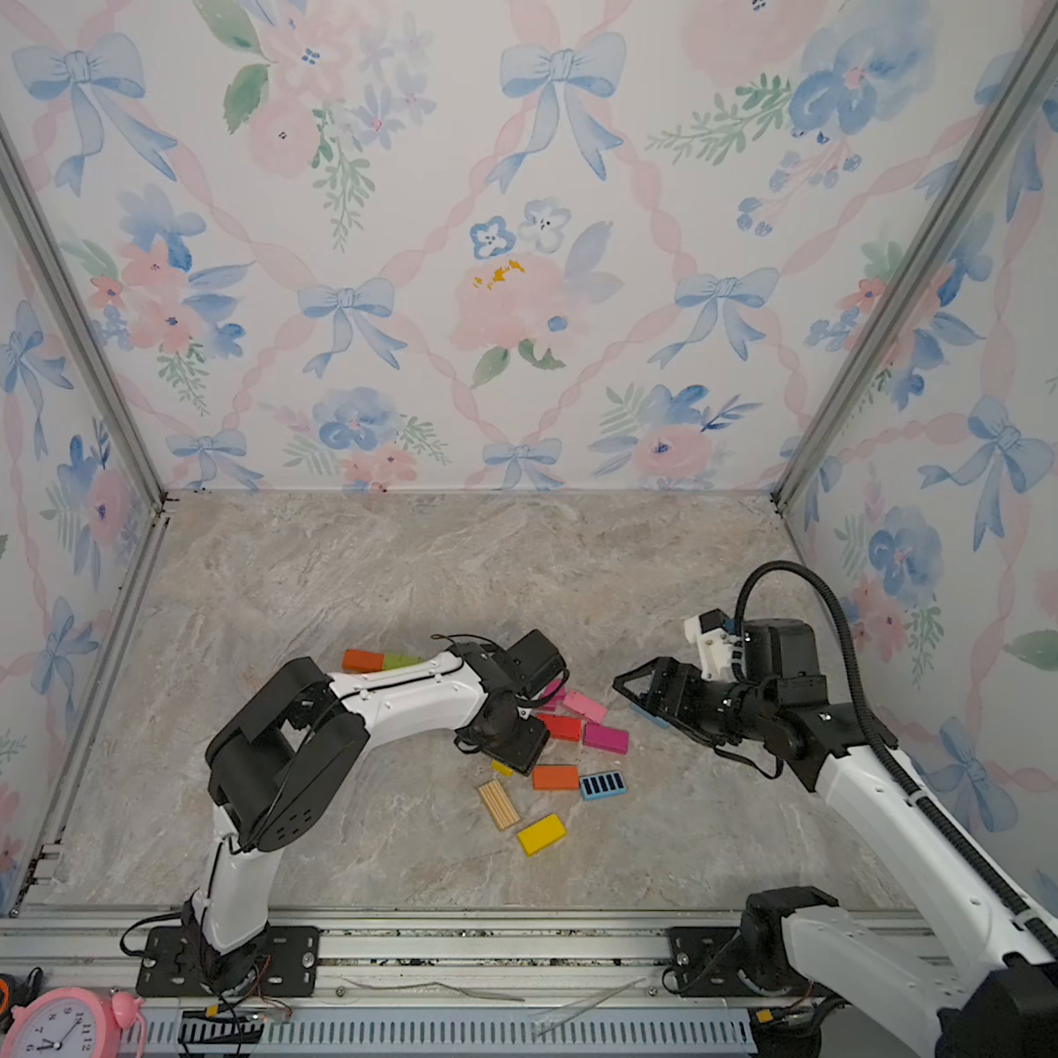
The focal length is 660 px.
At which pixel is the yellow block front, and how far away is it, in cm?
(551, 830), 85.2 cm
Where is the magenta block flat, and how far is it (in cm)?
(597, 734), 93.5 cm
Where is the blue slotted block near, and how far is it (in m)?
(610, 784), 0.882 m
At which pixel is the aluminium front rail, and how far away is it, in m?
(595, 971), 0.768 m
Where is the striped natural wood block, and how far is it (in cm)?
(501, 808), 86.1 cm
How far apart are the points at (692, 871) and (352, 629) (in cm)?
58.1
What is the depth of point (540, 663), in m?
0.741
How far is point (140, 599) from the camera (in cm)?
111.2
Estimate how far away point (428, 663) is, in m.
0.638
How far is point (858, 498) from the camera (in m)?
1.065
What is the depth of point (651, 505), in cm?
123.3
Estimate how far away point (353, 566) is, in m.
1.131
